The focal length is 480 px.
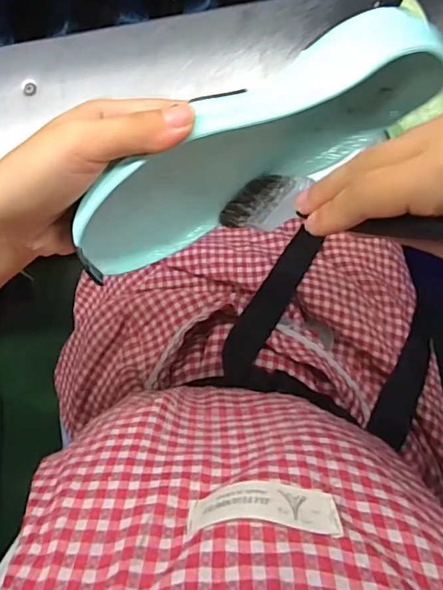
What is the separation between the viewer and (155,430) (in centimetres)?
30.7

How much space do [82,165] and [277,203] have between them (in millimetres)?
118

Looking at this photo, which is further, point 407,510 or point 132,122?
point 407,510

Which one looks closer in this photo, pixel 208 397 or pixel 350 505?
pixel 350 505

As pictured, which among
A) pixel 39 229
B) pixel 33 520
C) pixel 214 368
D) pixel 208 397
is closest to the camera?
pixel 39 229

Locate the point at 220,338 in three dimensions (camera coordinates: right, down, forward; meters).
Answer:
(-0.004, 0.034, 0.463)

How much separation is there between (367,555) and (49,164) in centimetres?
20.1

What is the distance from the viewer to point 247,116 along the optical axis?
0.727 ft

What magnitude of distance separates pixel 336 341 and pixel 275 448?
273mm

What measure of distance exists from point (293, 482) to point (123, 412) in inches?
4.87

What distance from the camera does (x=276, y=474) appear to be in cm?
25.8

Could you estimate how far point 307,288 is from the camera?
1.703ft

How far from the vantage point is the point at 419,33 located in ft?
0.76

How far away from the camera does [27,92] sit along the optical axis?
0.54 metres

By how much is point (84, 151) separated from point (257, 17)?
0.46 meters

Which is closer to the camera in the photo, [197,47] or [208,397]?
[208,397]

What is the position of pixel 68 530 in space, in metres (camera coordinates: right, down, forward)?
(-0.070, 0.101, 0.234)

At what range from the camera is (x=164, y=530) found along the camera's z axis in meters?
0.23

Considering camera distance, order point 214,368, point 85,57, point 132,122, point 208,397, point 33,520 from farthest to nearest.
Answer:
point 85,57
point 214,368
point 208,397
point 33,520
point 132,122

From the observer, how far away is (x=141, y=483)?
0.853 ft

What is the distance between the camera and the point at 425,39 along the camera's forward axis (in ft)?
0.76

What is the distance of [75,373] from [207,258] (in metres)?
0.20

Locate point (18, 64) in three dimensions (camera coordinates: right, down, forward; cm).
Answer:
(-25.4, -28.7, 53.1)
